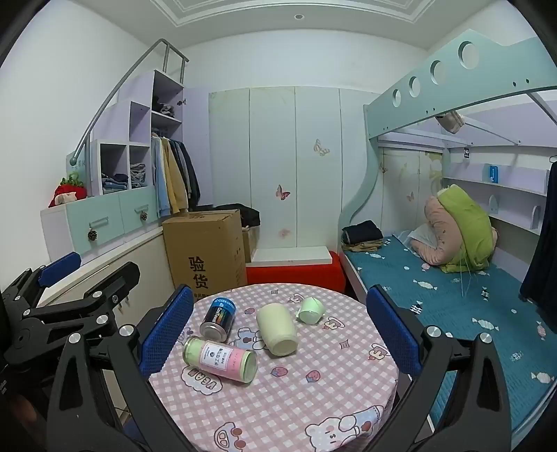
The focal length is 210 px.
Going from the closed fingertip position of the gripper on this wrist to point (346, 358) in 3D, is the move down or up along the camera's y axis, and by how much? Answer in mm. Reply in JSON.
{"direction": "down", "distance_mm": 236}

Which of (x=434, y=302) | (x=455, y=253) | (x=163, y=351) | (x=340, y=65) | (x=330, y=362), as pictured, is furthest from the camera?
(x=340, y=65)

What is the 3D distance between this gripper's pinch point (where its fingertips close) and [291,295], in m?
0.53

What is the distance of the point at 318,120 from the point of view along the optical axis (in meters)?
1.67

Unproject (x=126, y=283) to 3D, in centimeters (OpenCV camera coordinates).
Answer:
(-10.6, 4.0, 11.9)

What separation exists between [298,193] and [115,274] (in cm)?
177.6

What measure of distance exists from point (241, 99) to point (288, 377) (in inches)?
77.18

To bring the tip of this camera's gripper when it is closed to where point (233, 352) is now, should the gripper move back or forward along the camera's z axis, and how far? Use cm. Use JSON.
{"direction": "forward", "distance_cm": 20.0}

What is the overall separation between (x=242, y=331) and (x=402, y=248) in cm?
159.5

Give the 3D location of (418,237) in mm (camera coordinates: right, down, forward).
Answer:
(1118, 91, 1455)

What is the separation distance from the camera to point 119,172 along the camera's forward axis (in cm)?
101.2

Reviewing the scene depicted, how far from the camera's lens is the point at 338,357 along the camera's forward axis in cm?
37.1

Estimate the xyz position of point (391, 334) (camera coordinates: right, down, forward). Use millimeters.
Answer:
(50, 48, 76)

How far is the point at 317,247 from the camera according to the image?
6.299 feet

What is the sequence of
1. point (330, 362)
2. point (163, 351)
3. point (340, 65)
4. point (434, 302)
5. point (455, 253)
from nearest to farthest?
point (163, 351), point (330, 362), point (434, 302), point (455, 253), point (340, 65)

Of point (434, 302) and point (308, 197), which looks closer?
point (434, 302)

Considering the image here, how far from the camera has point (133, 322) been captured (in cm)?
85.3

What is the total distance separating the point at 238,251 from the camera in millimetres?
1394

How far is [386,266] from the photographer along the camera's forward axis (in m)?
1.33

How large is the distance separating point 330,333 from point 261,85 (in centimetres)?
193.1

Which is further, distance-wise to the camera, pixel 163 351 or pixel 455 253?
pixel 455 253

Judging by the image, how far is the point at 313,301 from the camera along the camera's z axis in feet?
1.63

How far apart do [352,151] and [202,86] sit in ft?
4.83

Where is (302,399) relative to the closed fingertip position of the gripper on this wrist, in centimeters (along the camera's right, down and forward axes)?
(4.1, 26.2, 15.1)

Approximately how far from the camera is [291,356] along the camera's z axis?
1.283 feet

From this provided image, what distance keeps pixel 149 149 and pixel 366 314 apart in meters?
1.53

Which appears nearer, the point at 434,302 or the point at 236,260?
the point at 434,302
